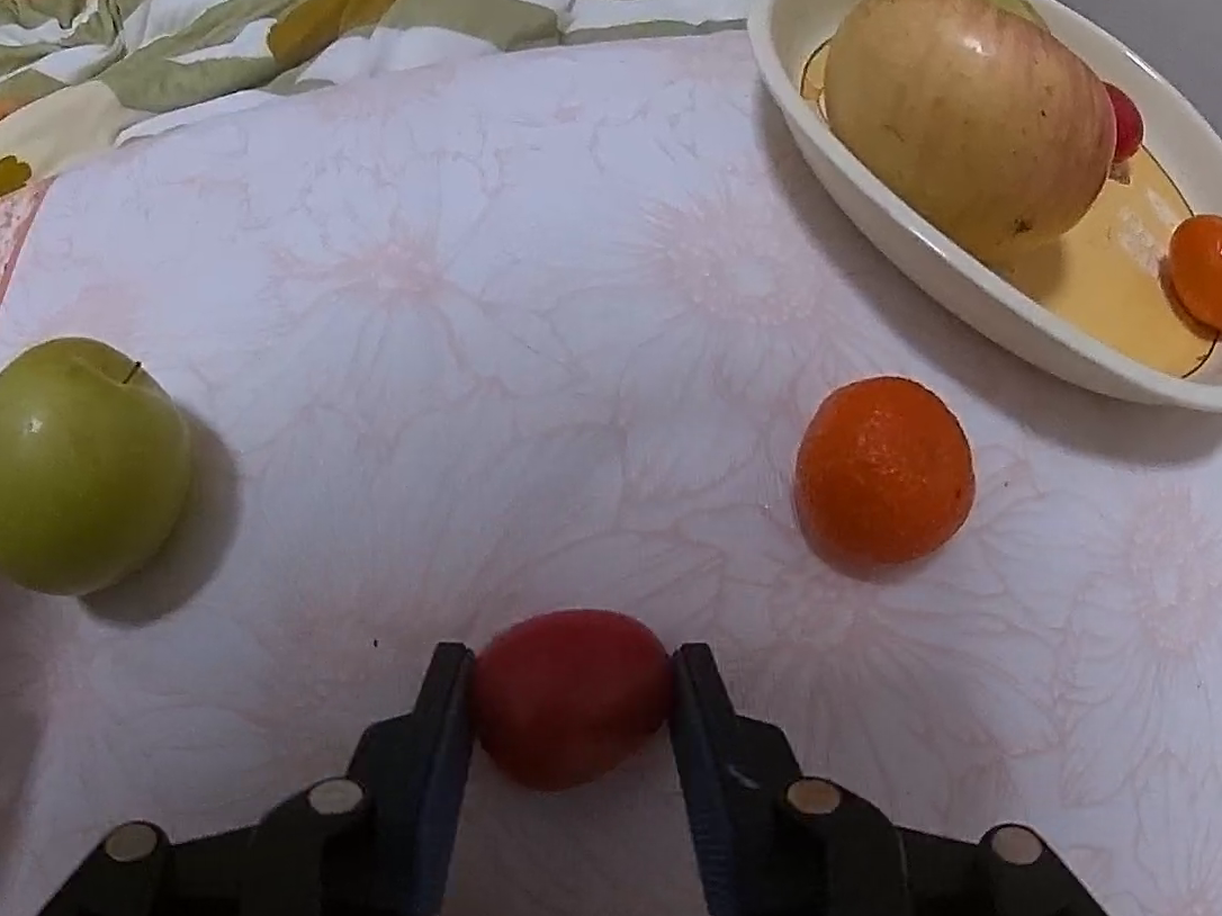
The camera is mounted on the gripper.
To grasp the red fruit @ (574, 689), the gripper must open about 3.4cm.
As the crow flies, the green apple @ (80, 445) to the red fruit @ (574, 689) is 9.9cm.
